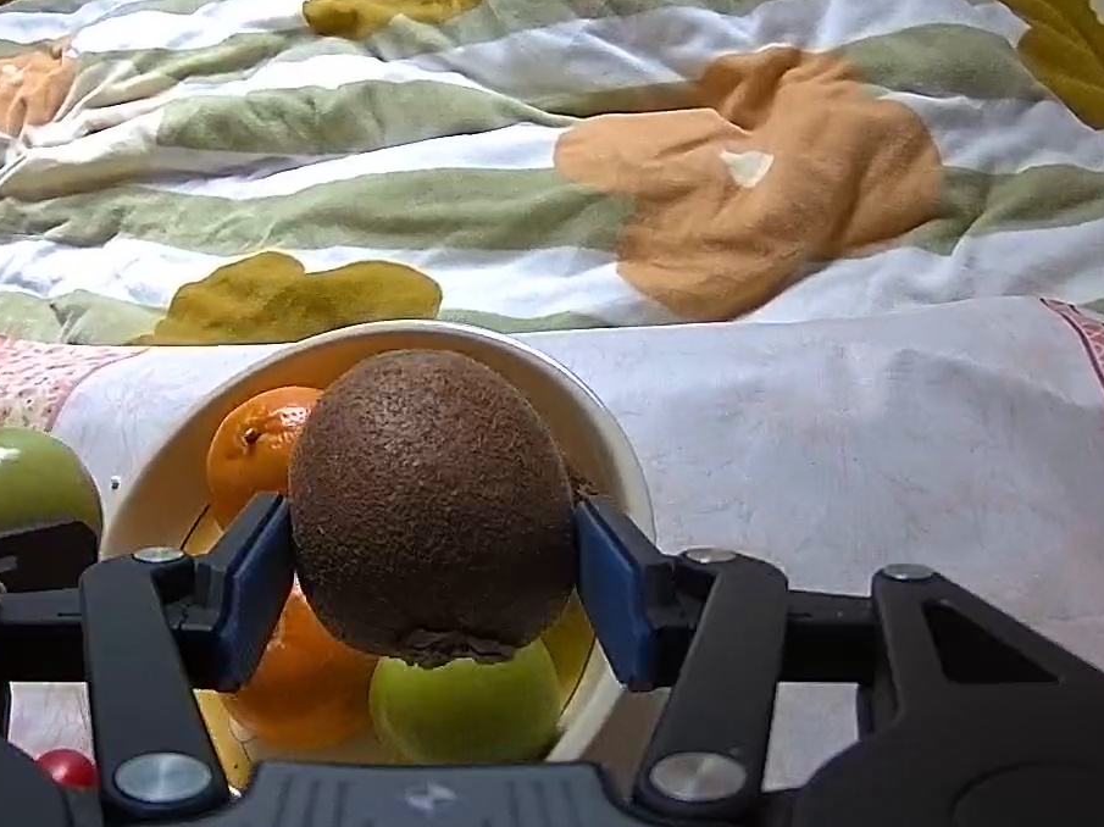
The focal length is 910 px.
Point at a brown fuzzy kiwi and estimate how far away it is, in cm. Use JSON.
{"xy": [430, 482], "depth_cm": 12.7}
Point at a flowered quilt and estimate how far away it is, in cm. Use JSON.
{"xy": [830, 46], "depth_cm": 64.5}
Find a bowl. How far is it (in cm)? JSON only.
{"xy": [166, 504], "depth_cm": 33.1}
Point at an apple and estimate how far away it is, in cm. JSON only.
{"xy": [464, 712], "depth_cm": 21.4}
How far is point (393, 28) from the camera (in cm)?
86.2
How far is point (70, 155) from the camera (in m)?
0.912
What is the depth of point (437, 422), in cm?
13.3
